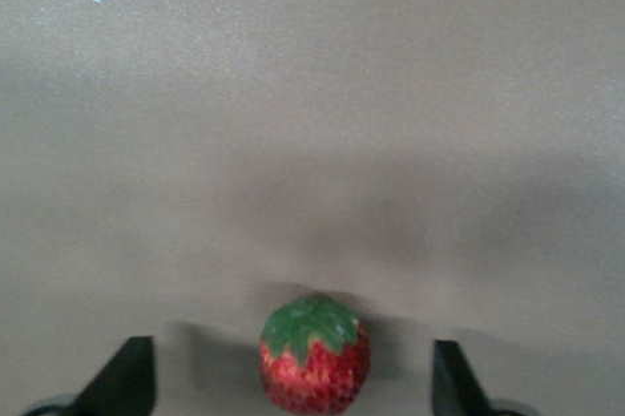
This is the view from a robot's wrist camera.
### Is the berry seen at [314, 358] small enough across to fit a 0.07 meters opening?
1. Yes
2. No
1

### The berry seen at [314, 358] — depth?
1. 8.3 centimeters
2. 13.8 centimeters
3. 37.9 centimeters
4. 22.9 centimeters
2

